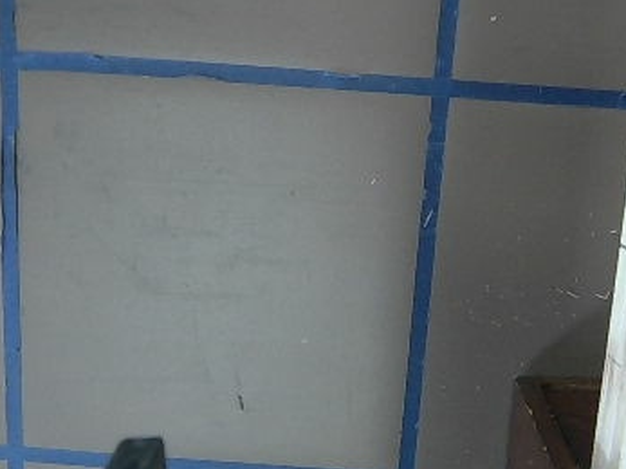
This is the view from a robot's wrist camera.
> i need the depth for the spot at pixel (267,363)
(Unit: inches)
19.8 in
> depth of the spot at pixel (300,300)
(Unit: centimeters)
49.3 cm
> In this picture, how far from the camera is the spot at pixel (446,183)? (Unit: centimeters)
47.2 cm
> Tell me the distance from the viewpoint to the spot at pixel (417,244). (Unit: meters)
0.480 m
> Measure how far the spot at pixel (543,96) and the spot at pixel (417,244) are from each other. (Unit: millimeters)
108 mm
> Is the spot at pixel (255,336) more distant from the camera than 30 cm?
yes
